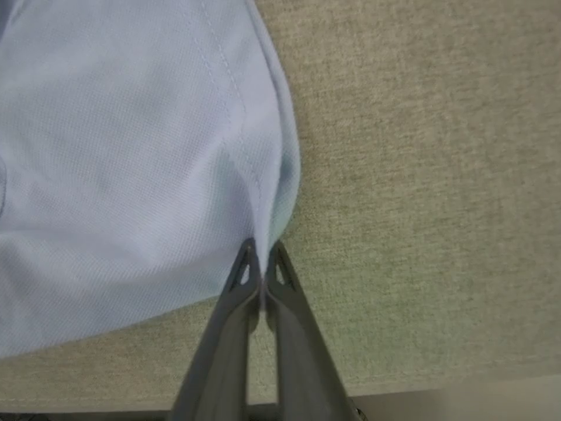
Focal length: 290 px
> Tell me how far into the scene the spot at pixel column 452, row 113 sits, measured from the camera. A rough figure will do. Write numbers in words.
One hundred four millimetres.
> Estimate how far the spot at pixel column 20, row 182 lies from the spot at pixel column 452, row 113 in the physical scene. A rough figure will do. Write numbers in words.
One hundred seventy millimetres.
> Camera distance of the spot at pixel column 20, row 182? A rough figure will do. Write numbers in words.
One hundred eleven millimetres.
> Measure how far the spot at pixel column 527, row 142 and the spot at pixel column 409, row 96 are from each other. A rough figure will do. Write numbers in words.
Forty-five millimetres.
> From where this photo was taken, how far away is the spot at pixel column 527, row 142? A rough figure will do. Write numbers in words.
One hundred four millimetres.
